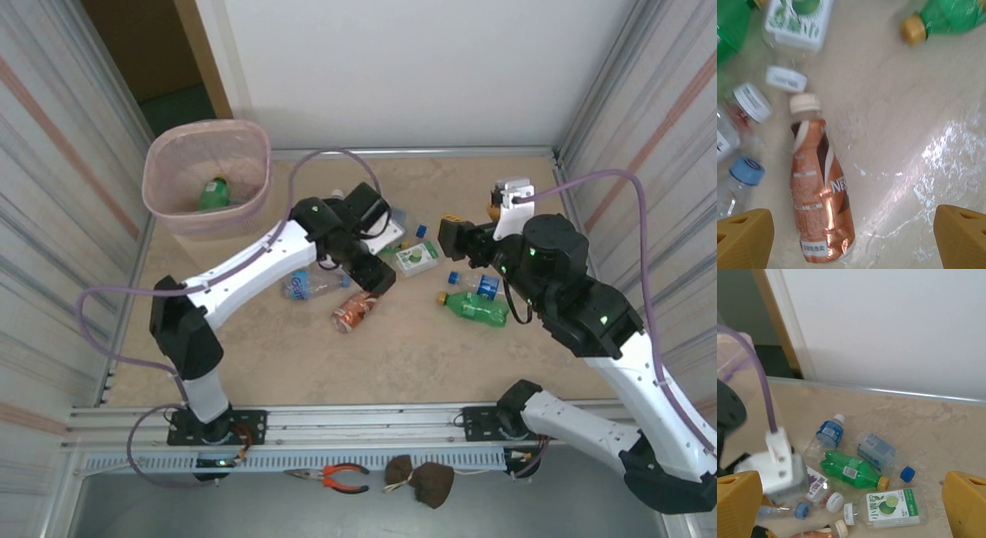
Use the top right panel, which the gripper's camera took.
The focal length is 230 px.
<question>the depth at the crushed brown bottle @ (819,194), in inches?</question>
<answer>8.4</answer>
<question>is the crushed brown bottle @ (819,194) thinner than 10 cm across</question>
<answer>yes</answer>
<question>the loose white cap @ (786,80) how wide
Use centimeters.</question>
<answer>2.0</answer>
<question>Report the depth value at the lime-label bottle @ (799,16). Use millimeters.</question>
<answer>216</answer>
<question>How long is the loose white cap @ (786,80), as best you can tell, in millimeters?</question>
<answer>39</answer>
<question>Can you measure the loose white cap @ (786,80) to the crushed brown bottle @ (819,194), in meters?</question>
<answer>0.111</answer>
